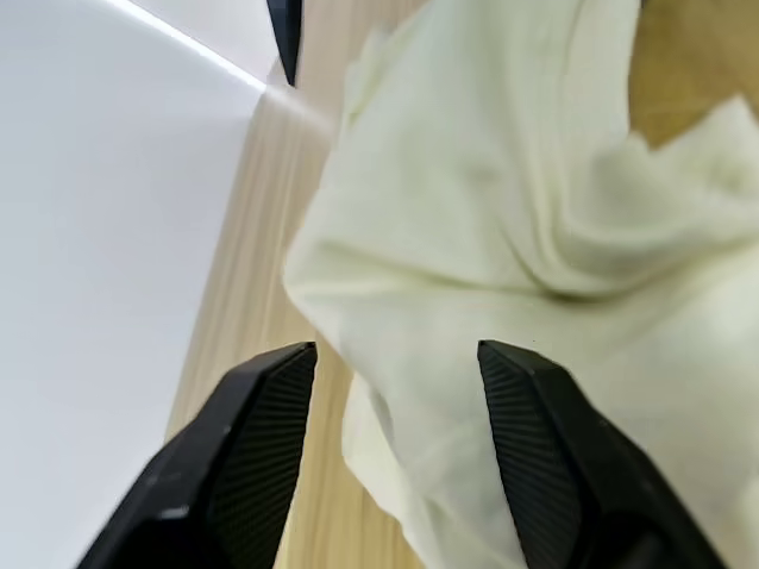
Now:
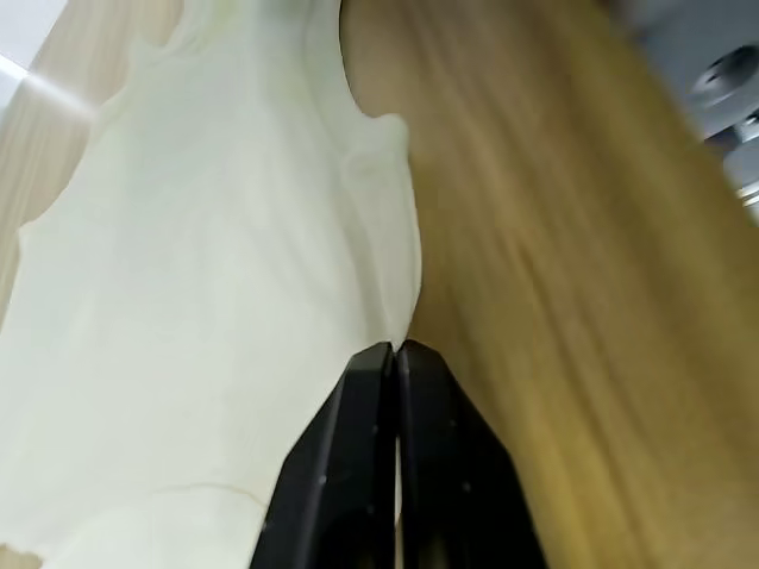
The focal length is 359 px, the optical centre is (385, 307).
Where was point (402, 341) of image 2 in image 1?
moved
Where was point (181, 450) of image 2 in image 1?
out of view
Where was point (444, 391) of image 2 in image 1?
on the gripper
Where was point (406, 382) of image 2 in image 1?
on the gripper
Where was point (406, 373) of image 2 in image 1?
on the gripper
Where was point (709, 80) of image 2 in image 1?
out of view
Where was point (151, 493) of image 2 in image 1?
out of view
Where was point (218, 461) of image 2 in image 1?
out of view
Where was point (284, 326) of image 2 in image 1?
out of view
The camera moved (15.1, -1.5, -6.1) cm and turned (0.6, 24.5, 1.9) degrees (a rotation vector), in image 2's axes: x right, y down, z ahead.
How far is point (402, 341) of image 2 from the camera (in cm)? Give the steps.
Same point in image 1: it moved, so can't triangulate
Depth by eye ≈ 10.6 cm
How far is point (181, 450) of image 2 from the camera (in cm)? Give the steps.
Same point in image 1: out of view, so can't triangulate
Depth by eye ≈ 14.0 cm
